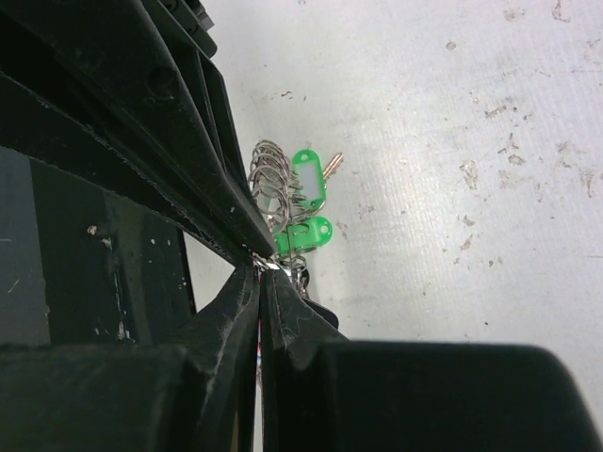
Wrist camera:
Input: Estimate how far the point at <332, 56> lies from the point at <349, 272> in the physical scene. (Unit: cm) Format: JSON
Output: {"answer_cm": 17.3}
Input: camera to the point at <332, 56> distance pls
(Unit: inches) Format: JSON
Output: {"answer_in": 13.1}
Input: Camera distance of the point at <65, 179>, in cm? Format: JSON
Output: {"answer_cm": 35.3}
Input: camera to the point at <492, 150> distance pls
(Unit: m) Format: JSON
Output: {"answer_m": 0.307}
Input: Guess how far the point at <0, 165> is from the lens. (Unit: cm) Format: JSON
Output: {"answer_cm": 36.6}
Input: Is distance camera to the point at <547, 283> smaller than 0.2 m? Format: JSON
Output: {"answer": false}
